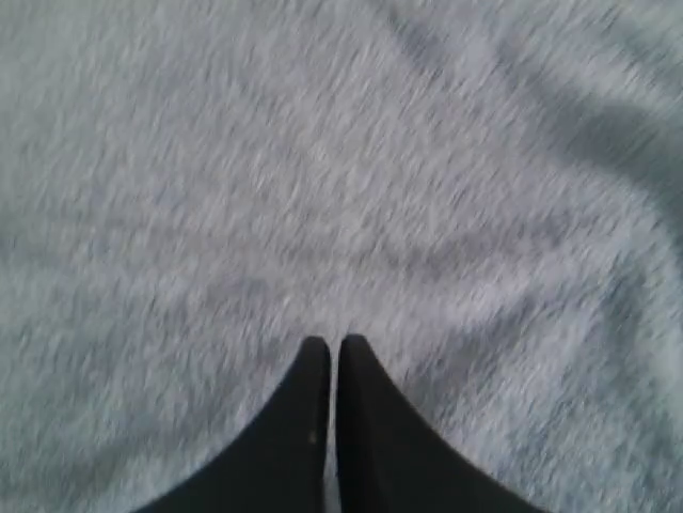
The distance between the lens and the spot at pixel 30,424 is 20.1 centimetres.
Going straight from the spot at pixel 207,393 to the spot at pixel 95,429 covers 4.5 centimetres.
The spot at pixel 385,274 and the spot at pixel 105,227 are 10.9 centimetres apart.
From where the picture was taken, the spot at pixel 385,274 is about 19.2 centimetres away.
The camera sees the spot at pixel 95,429 at a depth of 19.8 centimetres.
Judging by eye, the spot at pixel 207,393 is 19.5 centimetres from the camera.
The depth of the spot at pixel 105,227 is 20.4 centimetres.
